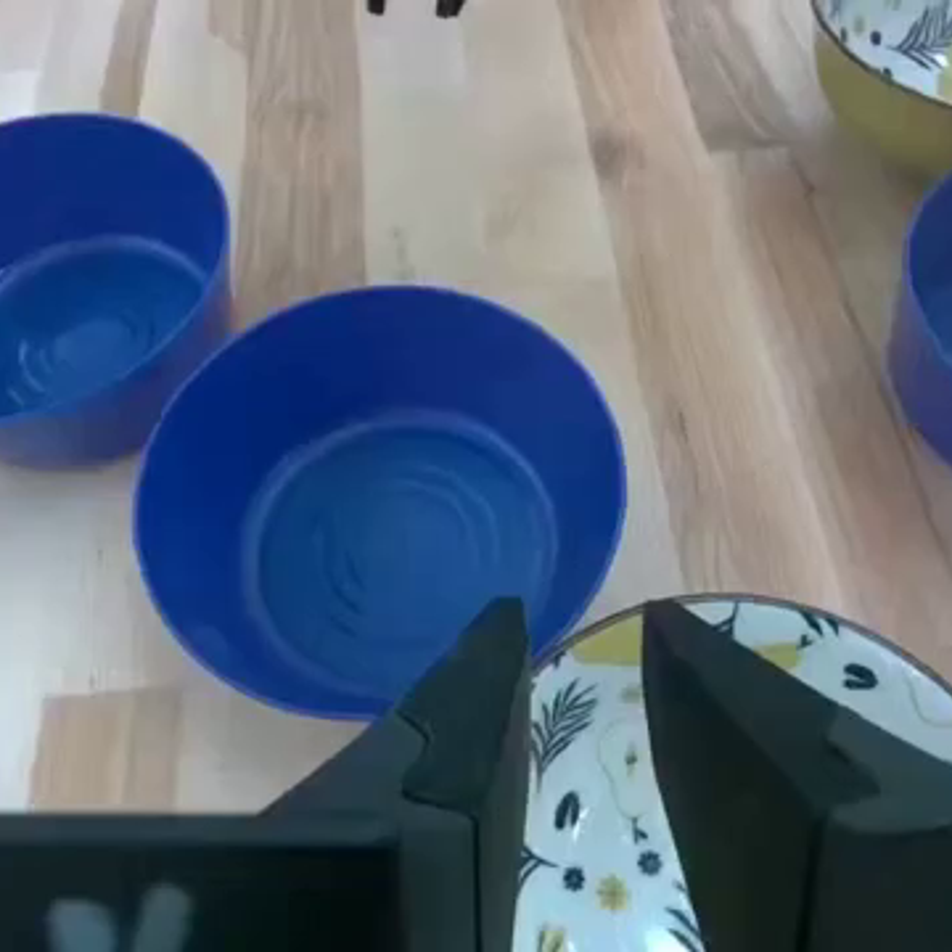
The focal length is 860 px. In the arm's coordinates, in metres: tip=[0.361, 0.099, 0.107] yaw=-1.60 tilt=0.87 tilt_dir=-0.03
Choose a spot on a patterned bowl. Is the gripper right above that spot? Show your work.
Patterned bowl: at (601, 895)
Where the gripper would land: (556, 765)
Offset right in the image ~ 0.011 m
Offset up in the image ~ -0.025 m
Image right, in the arm's axes = (cos(yaw), sin(yaw)) = (cos(-1.60), sin(-1.60)) = (-0.029, -1.000)
Image up, in the arm's axes = (-sin(yaw), cos(yaw)) = (1.000, -0.029)
Move = offset right * image right + offset up * image up = 0.011 * (-0.029, -1.000) + (-0.025) * (1.000, -0.029) = (-0.025, -0.010) m
New position = tip + move = (0.361, 0.099) + (-0.025, -0.010) = (0.336, 0.089) m
Length of the move = sqrt((-0.025)**2 + (-0.010)**2) = 0.027 m
Lined up (within 0.02 m)? 0.027 >= 0.02, so no
